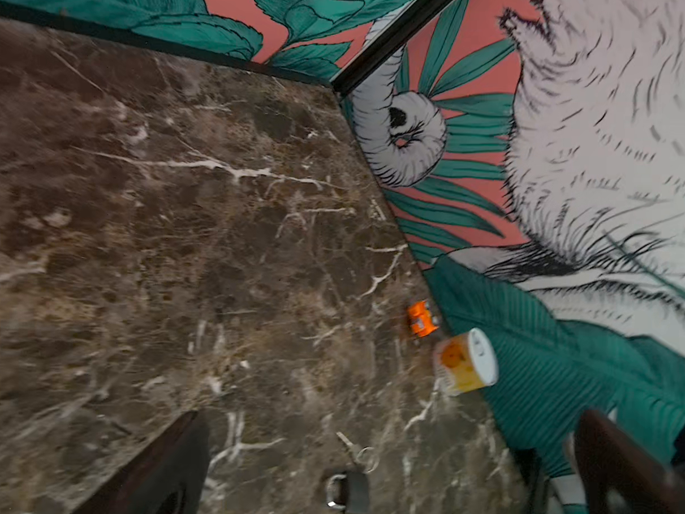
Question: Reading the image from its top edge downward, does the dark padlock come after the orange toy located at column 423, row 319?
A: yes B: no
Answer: A

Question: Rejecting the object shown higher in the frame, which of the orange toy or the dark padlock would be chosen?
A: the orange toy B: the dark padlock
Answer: B

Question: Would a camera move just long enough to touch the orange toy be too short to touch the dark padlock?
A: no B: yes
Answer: A

